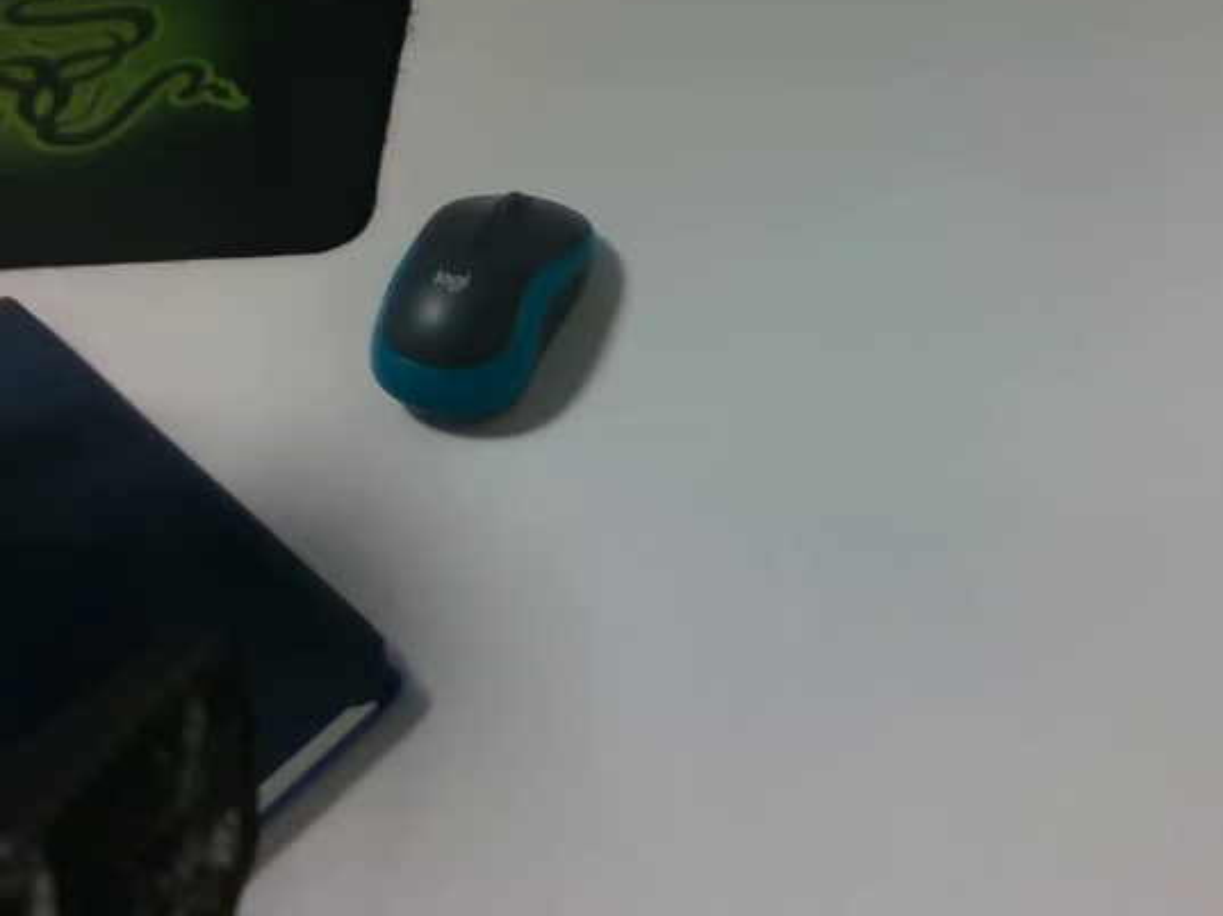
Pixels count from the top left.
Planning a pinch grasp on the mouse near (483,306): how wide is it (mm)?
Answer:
~54 mm
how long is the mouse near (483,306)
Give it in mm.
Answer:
~82 mm
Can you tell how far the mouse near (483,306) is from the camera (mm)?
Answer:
~430 mm
